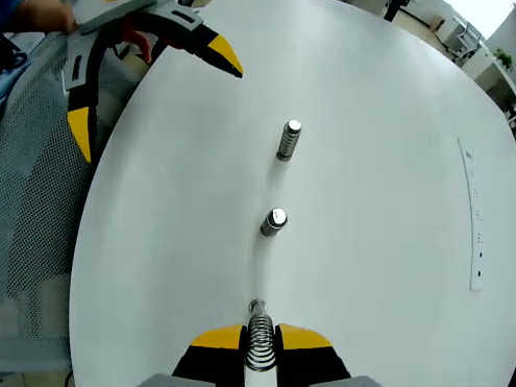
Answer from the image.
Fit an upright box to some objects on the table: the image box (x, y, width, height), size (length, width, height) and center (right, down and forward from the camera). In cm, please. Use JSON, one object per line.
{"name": "metal cylinder", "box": [261, 208, 27, 29], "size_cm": [1.4, 1.3, 5.8], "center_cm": [1.1, 2.6, 18.4]}
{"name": "metal cylinder", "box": [276, 120, 26, 42], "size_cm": [1.4, 1.3, 5.8], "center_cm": [2.8, -4.7, 20.9]}

